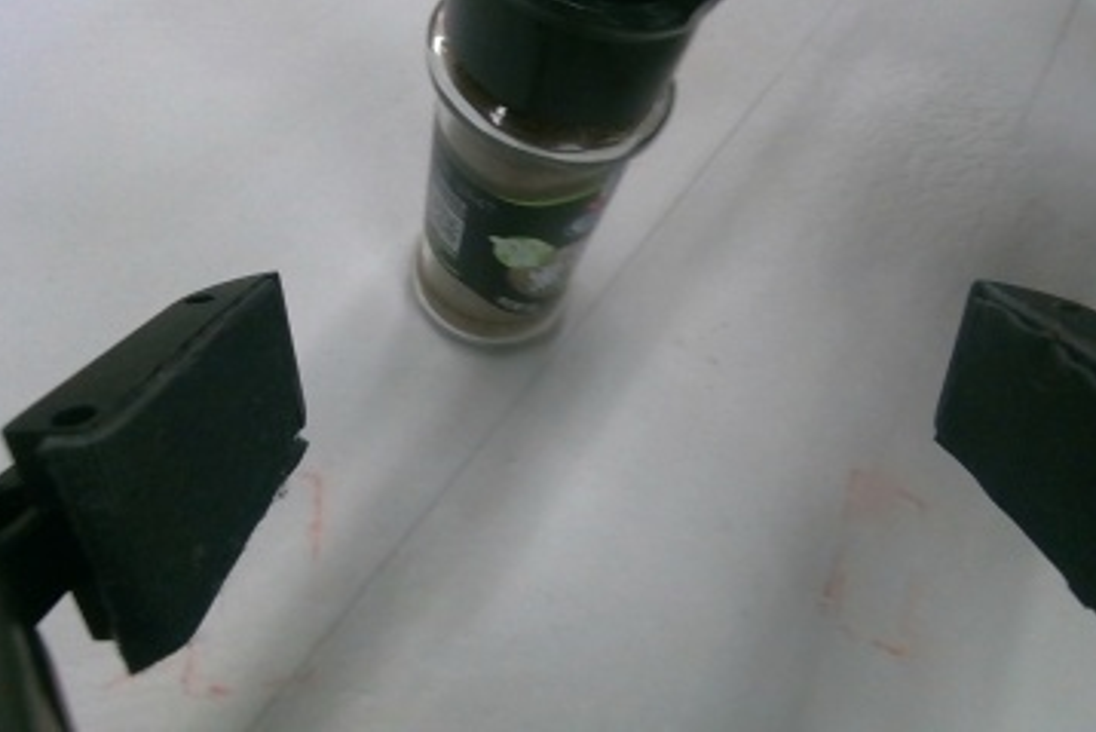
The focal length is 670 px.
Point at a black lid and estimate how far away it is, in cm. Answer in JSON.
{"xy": [570, 56], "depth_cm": 8.9}
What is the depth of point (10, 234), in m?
0.15
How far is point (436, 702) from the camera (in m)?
0.14
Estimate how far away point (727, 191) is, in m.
0.21
